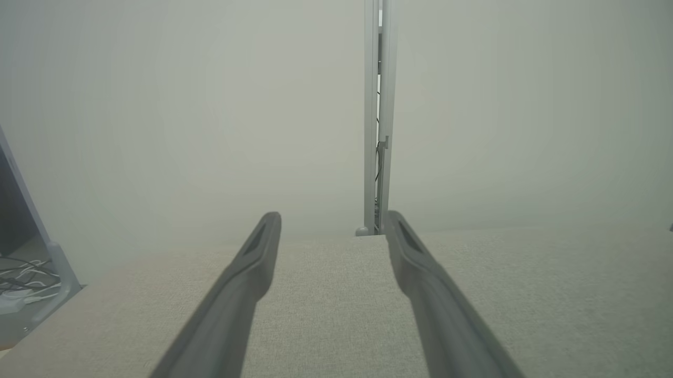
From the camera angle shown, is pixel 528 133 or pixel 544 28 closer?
pixel 544 28

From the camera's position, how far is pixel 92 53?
0.580 metres

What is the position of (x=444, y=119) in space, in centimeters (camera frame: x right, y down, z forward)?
(28.2, -21.0, 66.7)

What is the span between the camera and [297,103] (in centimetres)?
63.6

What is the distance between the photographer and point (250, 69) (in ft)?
1.983

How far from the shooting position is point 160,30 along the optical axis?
0.569 metres

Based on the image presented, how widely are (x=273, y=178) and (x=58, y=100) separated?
575 mm

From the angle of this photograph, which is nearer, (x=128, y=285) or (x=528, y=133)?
(x=128, y=285)

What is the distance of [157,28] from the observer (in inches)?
22.33

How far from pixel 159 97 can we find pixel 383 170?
597 mm

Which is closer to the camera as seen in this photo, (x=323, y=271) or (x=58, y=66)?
(x=323, y=271)

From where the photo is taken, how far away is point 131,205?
2.387 ft

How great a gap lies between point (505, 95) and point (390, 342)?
2.226 feet

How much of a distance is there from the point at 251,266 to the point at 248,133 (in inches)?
25.38

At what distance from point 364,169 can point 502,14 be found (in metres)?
0.483

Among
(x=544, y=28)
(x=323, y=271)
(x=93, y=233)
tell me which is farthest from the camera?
(x=93, y=233)

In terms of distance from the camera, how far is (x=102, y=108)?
2.061 ft

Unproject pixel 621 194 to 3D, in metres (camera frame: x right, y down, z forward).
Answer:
(0.867, -0.016, 0.741)

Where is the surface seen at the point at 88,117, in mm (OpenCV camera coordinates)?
(-635, -212, 635)

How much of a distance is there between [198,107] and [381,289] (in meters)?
0.610

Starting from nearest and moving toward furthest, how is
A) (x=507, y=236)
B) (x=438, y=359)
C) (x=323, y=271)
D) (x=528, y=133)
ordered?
(x=438, y=359)
(x=323, y=271)
(x=507, y=236)
(x=528, y=133)

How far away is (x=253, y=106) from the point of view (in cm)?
63.6

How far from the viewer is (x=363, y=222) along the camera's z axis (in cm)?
76.5
